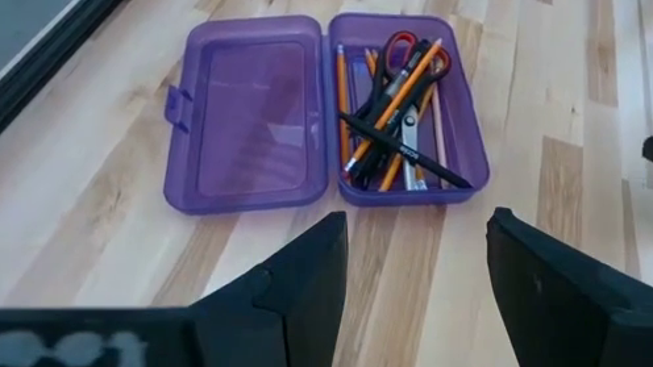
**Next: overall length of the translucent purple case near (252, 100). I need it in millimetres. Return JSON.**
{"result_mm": 291}

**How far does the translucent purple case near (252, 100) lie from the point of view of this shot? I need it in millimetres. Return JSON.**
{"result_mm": 429}

